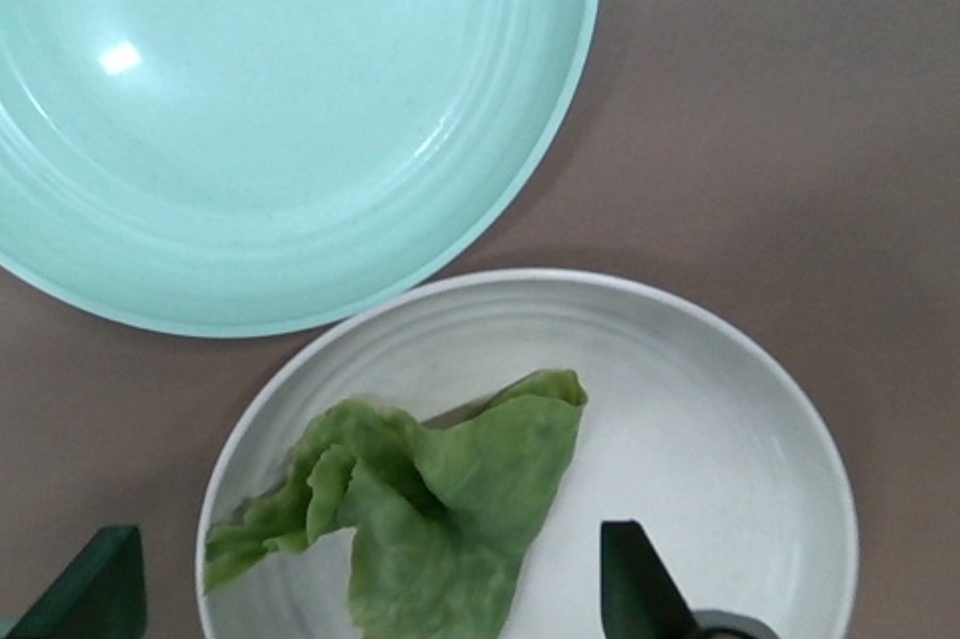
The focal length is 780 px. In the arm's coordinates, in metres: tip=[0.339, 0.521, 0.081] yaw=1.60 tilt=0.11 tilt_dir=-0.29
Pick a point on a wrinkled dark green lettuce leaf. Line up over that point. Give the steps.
Wrinkled dark green lettuce leaf: at (421, 539)
Where the gripper would land: (395, 396)
Gap right in the image ≈ 0.008 m
Gap up in the image ≈ -0.037 m
Image right, in the arm's axes = (cos(yaw), sin(yaw)) = (cos(1.60), sin(1.60)) = (-0.029, 1.000)
Image up, in the arm's axes = (-sin(yaw), cos(yaw)) = (-1.000, -0.029)
Move = gap right * image right + gap up * image up = 0.008 * (-0.029, 1.000) + (-0.037) * (-1.000, -0.029) = (0.037, 0.009) m
Target = tip + move = (0.339, 0.521) + (0.037, 0.009) = (0.376, 0.530) m
Length of the move = sqrt(0.037^2 + 0.009^2) = 0.038 m
Already lined up (within 0.02 m)? 0.038 >= 0.02, so no
